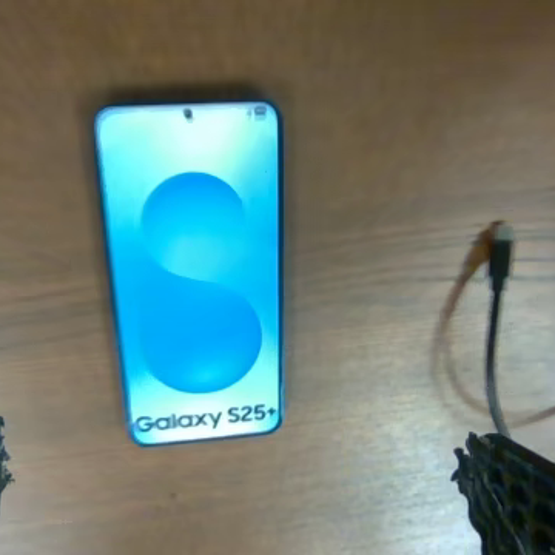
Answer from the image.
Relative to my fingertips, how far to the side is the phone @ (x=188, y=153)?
Left 2.1 centimetres

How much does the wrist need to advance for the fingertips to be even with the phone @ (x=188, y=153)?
13.1 centimetres

